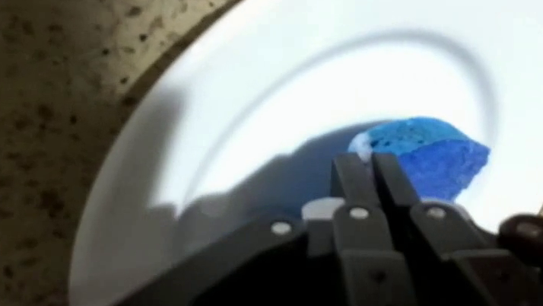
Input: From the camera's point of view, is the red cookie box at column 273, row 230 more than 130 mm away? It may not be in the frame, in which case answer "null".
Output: null
